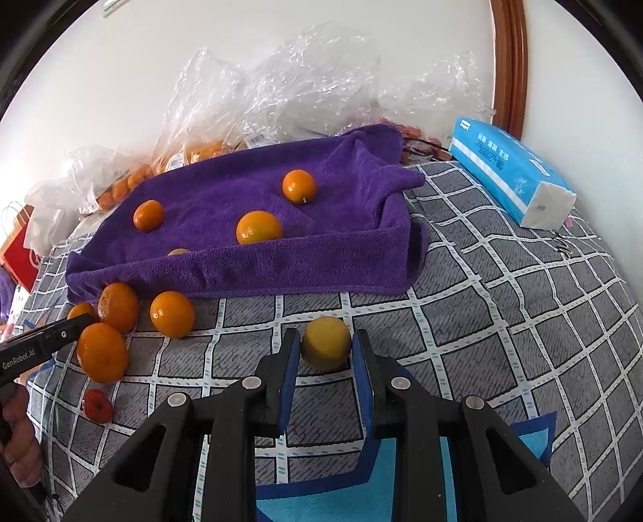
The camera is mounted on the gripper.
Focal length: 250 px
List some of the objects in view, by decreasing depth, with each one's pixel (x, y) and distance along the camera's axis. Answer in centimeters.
1. orange fruit: [195, 153]; 32.2 cm
2. clear plastic bag: [201, 119]; 31.8 cm
3. clear plastic bag: [450, 89]; 27.3 cm
4. clear plastic bag: [323, 81]; 24.2 cm
5. purple towel: [175, 231]; 22.4 cm
6. orange fruit: [150, 215]; 22.2 cm
7. orange fruit: [299, 186]; 21.3 cm
8. blue tissue pack: [531, 217]; 16.8 cm
9. orange fruit: [256, 226]; 16.7 cm
10. orange fruit: [172, 313]; 13.1 cm

